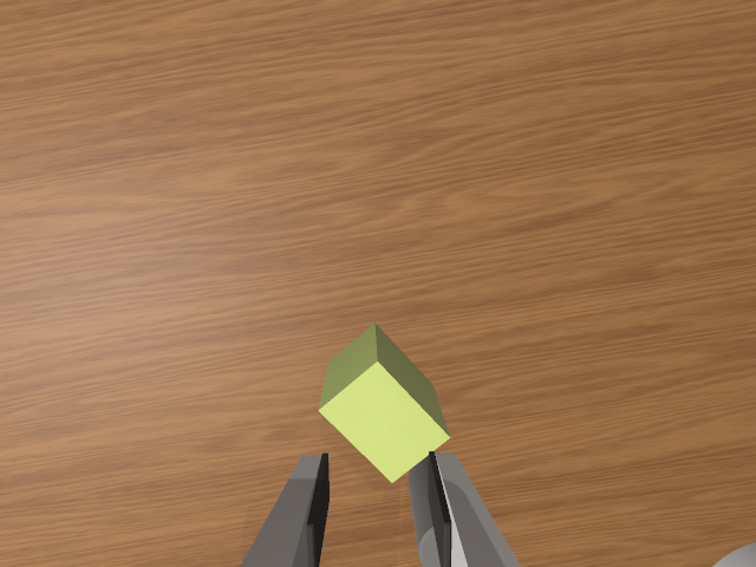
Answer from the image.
How far is point (594, 143) laterally from where the fingertips are (cm)? right: 10.2
Suppose you drive the end effector forward by 10 centimetres. Would you still come up short of the block at (383, 404)? no
If the gripper were to line up with point (562, 23), would it shift left or right? right
What's the straight-line gap from fingertip to point (393, 372) (cm)? 5.2
I'd like the distance from the camera to point (562, 23). [cm] 19.5
From the fingertips, how far forward (along the gripper axis) is point (594, 143) (cm)? 8.8
Estimate how far the block at (383, 404) sits to the left or right of the gripper tips. [cm] right: 0.2
